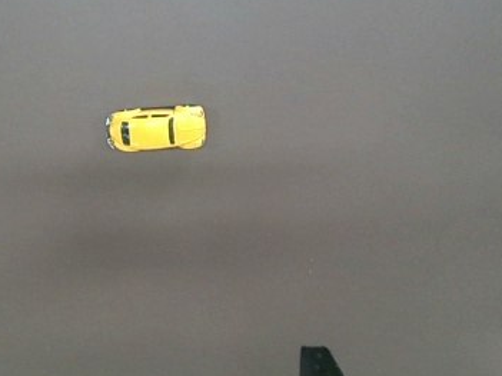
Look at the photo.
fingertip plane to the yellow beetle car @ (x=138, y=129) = 17.2 in
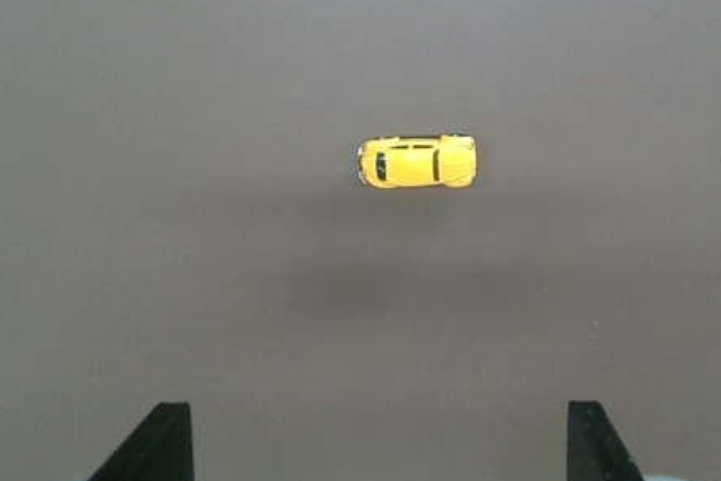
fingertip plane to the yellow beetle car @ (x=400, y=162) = 16.3 in
